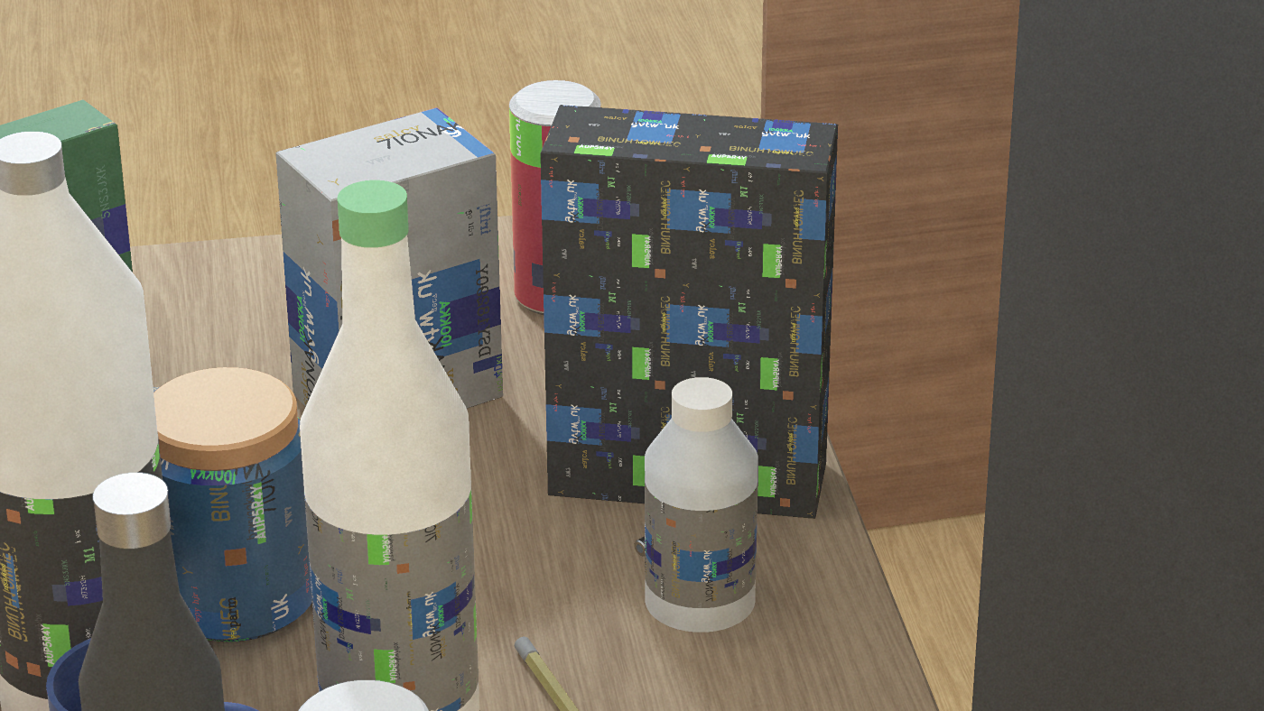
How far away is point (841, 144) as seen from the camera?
297.4cm

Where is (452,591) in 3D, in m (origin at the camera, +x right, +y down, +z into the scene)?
(-0.082, 0.108, 1.403)

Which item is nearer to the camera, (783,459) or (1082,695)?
(783,459)

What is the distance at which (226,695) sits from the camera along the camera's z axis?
1.51m

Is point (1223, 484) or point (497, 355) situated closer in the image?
point (1223, 484)

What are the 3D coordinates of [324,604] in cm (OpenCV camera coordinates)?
(-14.1, 11.4, 140.7)

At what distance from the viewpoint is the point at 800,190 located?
1541mm

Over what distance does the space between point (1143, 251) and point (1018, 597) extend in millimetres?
405

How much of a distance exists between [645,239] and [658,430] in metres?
0.12

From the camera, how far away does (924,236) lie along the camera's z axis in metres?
3.05

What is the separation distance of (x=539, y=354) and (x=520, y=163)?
0.11 metres

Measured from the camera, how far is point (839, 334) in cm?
308.7

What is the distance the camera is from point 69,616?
142.0 centimetres

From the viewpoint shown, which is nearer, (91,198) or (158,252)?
(91,198)

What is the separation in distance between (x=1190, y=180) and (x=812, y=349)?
0.23 metres

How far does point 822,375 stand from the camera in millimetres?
1607

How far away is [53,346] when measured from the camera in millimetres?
1346
